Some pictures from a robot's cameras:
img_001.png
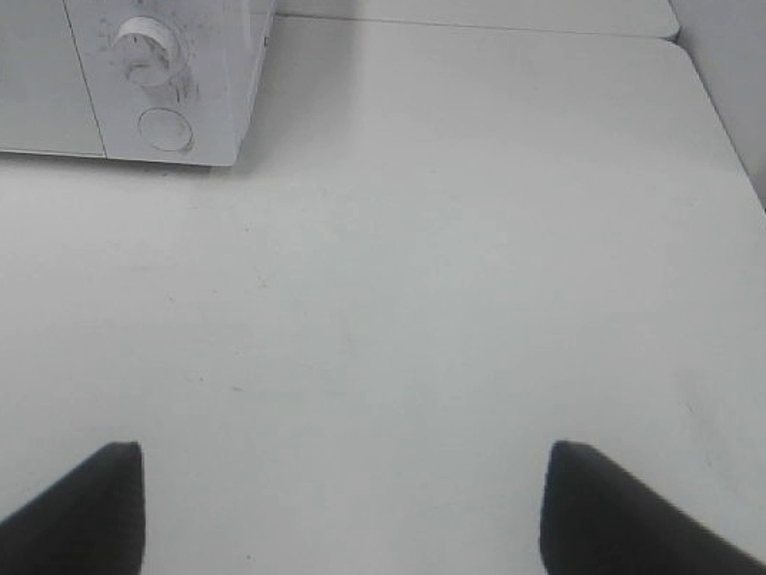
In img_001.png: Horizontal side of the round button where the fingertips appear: right
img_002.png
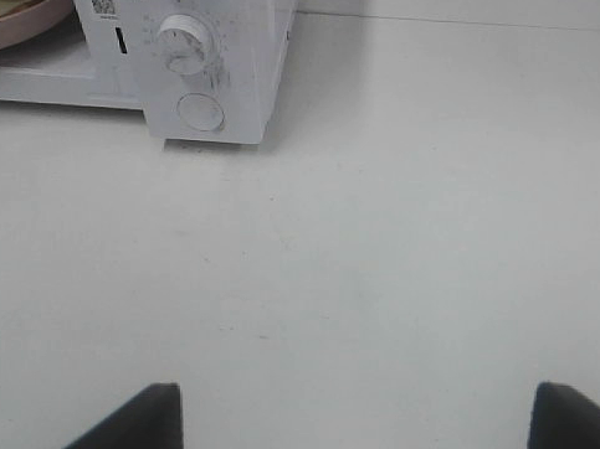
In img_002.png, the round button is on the left.
